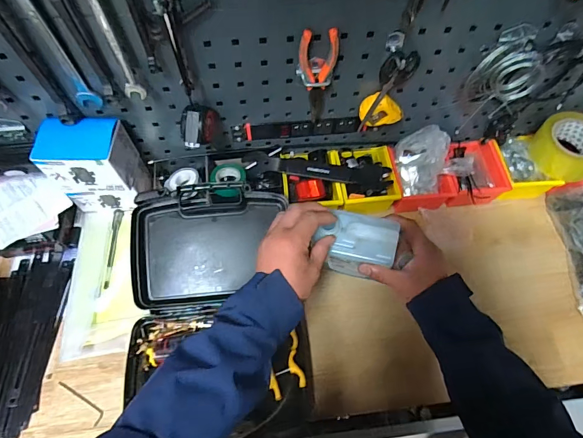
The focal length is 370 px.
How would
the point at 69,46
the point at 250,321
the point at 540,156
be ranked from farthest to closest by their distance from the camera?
1. the point at 540,156
2. the point at 69,46
3. the point at 250,321

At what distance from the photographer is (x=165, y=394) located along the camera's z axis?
0.352 metres

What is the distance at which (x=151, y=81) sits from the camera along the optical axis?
21.62 inches

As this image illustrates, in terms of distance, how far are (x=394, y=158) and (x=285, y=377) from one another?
42.9 cm

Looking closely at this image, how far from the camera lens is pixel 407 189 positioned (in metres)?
0.708

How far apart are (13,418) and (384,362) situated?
57.5 centimetres

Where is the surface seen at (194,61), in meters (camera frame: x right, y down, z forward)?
(-0.136, -0.222, 0.524)

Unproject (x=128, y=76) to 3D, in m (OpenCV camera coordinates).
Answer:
(-0.224, -0.195, 0.511)

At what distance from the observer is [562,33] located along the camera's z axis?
1.806 feet

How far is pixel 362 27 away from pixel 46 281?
26.04 inches

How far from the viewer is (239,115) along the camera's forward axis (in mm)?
635

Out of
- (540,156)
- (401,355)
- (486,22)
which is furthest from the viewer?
(540,156)

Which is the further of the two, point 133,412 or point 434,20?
point 434,20

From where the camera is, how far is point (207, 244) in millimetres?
651

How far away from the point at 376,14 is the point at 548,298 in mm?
563

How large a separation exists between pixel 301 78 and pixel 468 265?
45.3 centimetres

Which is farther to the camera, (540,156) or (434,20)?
(540,156)

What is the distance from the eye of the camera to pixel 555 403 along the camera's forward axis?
0.427 meters

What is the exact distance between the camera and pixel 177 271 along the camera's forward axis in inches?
25.33

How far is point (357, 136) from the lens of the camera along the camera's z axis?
727 mm

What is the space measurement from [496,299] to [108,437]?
2.083ft

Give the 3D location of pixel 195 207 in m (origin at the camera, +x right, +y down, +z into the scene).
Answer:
(-0.168, -0.021, 0.656)

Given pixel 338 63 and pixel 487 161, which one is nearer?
pixel 338 63
